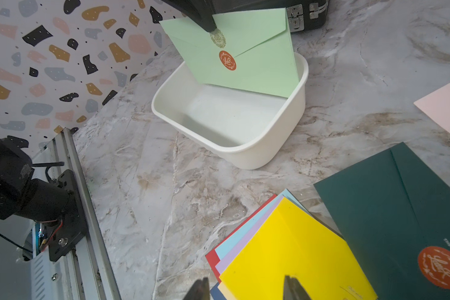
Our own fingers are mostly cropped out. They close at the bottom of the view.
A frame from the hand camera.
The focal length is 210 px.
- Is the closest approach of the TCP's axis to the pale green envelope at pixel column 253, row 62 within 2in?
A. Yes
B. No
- B
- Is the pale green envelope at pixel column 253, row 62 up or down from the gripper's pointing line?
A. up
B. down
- A
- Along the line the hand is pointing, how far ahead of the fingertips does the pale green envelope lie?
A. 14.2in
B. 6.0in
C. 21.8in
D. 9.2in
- D
